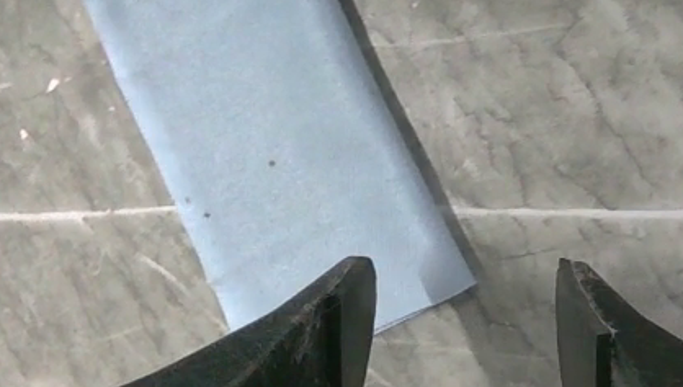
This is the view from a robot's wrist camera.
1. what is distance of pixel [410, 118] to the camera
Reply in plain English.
About 172 millimetres from the camera.
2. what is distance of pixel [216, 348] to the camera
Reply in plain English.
About 102 millimetres from the camera.
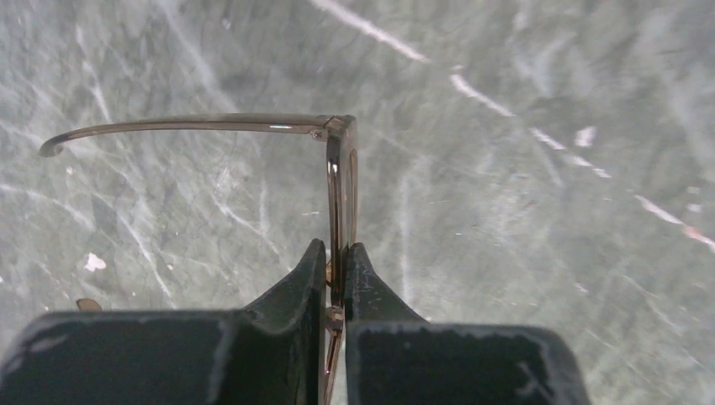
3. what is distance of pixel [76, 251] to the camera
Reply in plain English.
About 205 millimetres from the camera.
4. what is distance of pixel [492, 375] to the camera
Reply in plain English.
About 31 millimetres from the camera.
